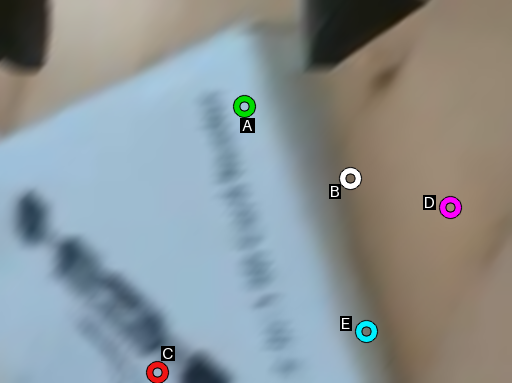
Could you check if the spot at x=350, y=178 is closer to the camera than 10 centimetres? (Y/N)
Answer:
N
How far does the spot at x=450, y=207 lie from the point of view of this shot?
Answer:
Roughly 13.5 centimetres
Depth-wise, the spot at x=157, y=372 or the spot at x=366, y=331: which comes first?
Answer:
The spot at x=366, y=331
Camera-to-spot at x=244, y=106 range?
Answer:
Roughly 13.7 centimetres
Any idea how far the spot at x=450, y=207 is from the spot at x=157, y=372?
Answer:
Roughly 7.5 centimetres
